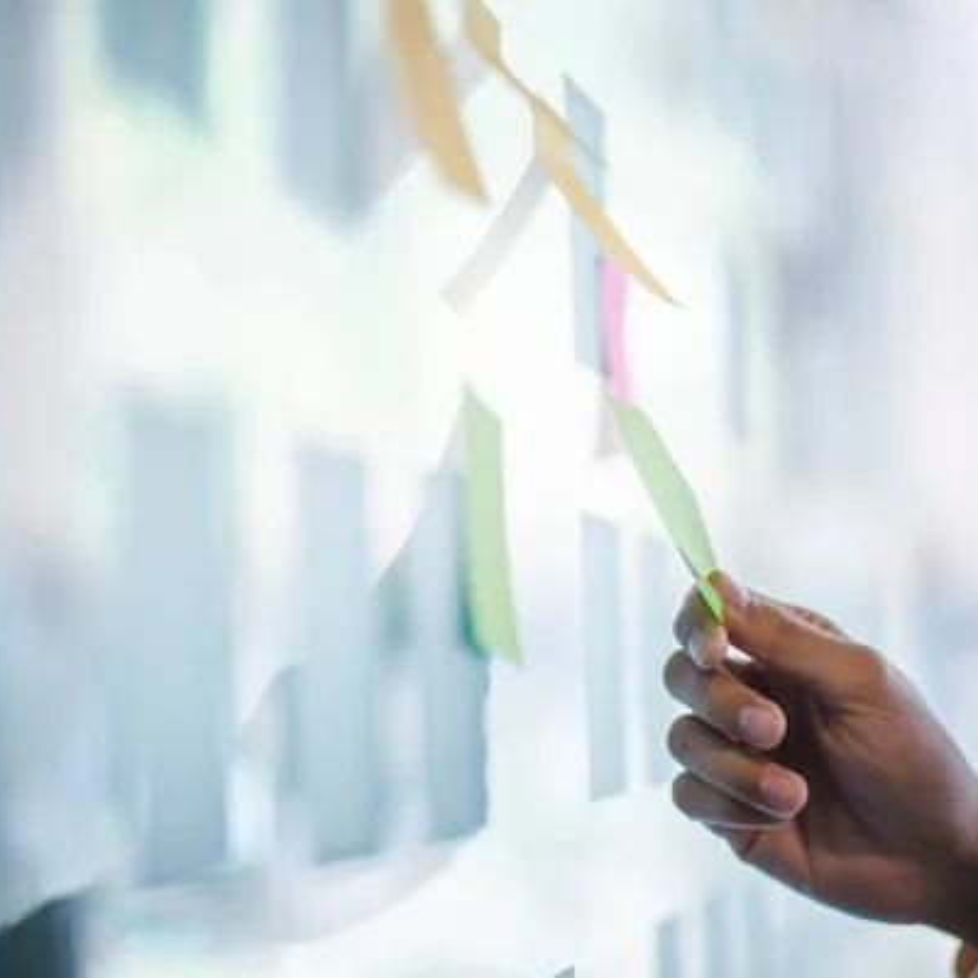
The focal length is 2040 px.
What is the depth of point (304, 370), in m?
0.578
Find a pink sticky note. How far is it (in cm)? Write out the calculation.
Position in the image: (614, 328)
Edge pixels: (610, 257), (617, 397)
Size in the image = sqrt((617 - 610)^2 + (397 - 257)^2) = 140 px
True size ≈ 4.8 cm
Depth = focal length * true size / size in the image = 2040 * 4.8 / 140 = 69.9 cm
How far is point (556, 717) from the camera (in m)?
0.666
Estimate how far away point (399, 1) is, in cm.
57.0
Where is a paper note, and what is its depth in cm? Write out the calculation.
Position in the image: (487, 534)
Edge pixels: (473, 392), (495, 654)
Size in the image = sqrt((495 - 473)^2 + (654 - 392)^2) = 263 px
True size ≈ 8.1 cm
Depth = focal length * true size / size in the image = 2040 * 8.1 / 263 = 62.8 cm
